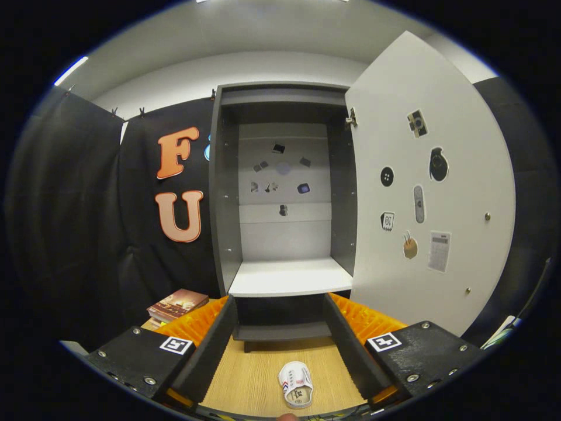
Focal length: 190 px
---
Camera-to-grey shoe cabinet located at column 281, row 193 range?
71.3 cm

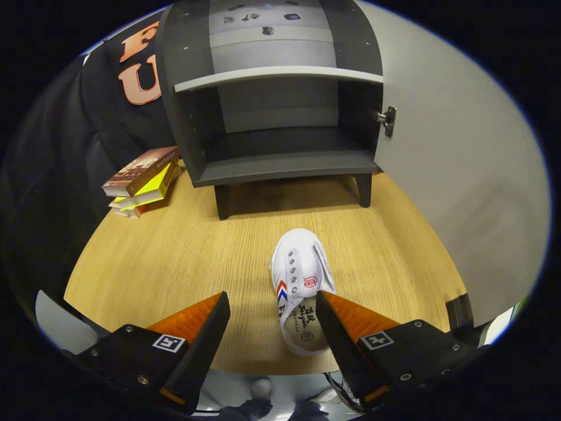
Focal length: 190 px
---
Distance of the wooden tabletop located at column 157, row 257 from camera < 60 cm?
yes

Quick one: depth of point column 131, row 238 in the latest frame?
39.1 cm

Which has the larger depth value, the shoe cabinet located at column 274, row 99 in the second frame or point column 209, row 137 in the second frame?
the shoe cabinet located at column 274, row 99 in the second frame

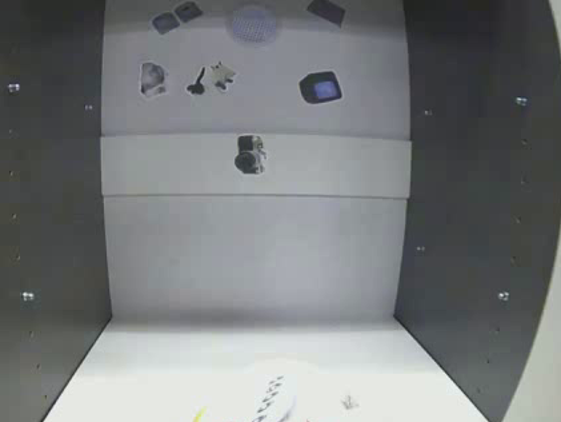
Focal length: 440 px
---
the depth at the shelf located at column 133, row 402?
29.9 cm

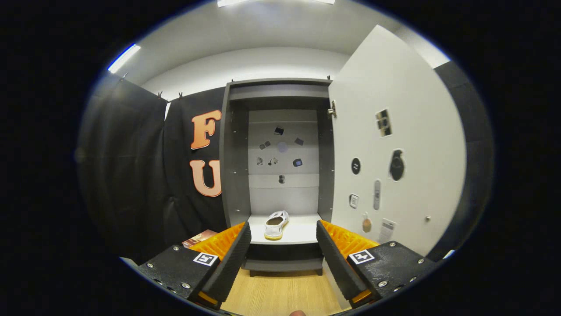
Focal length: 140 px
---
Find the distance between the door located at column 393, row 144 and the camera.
15.8 cm

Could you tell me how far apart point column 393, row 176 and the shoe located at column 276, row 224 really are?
44.1 cm

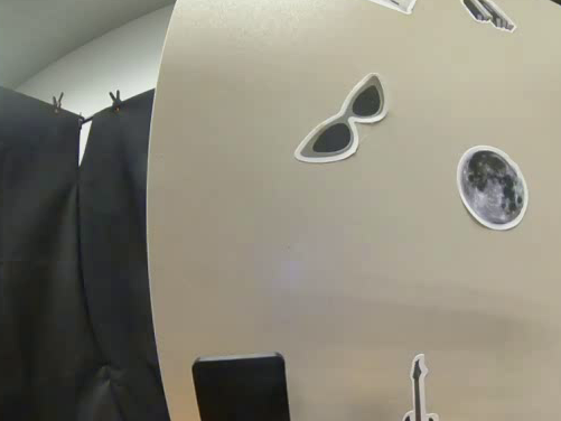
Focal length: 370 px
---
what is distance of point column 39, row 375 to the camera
72.0 cm

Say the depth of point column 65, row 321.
87.2 cm

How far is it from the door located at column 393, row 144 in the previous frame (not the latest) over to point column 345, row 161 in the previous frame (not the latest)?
17.5 cm

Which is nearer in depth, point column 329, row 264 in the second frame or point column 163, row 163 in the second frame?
point column 329, row 264 in the second frame

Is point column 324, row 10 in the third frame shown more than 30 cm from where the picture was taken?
yes

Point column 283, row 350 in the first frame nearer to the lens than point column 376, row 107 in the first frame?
no

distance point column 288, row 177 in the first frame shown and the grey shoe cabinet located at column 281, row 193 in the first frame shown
7.4 cm

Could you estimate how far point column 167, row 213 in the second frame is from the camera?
45.7 cm

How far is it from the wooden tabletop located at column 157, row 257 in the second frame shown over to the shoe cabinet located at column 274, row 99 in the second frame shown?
59.2 cm

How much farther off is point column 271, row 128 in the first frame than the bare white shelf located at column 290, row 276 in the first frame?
18.1 cm

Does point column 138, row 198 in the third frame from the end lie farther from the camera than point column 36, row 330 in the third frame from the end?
yes

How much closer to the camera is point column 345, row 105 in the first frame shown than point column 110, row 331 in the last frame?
48.7 cm

